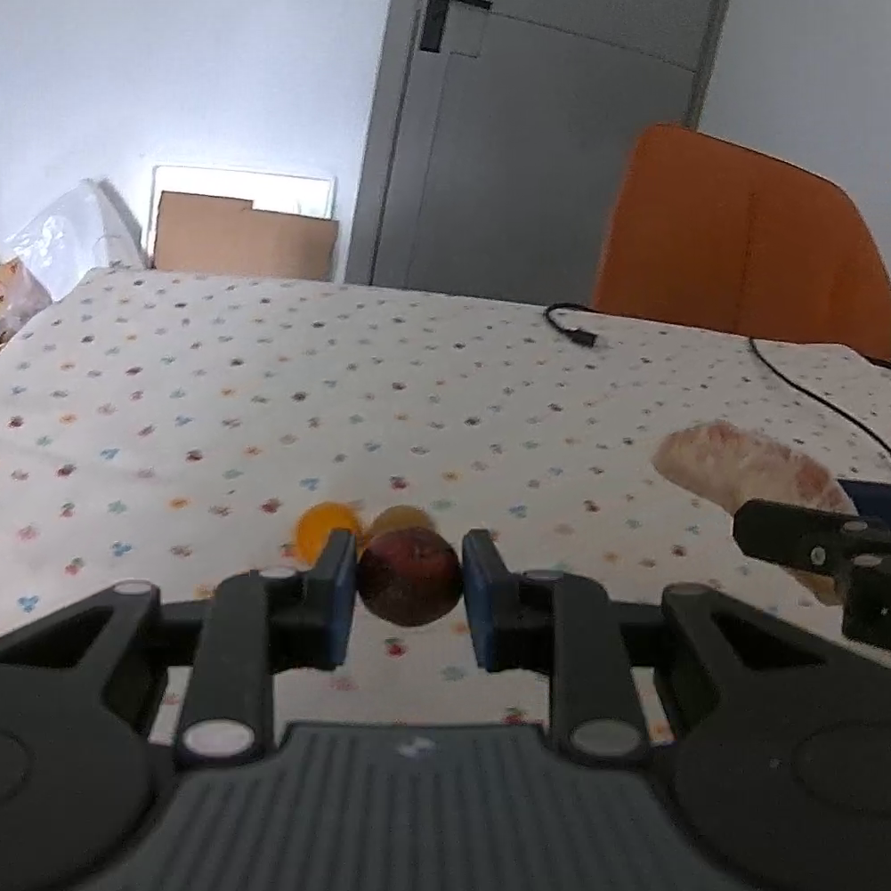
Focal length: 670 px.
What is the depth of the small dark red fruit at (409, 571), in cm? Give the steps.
Actual size ≈ 2.1 cm
Edges: (409, 529), (409, 627)
Size in the image = 627 − 529 = 98 px
Depth = focal length × actual size / size in the image = 670 × 2.1 / 98 = 14.4 cm
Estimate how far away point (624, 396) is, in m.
0.399
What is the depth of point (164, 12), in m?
1.322
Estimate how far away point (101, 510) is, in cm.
23.4
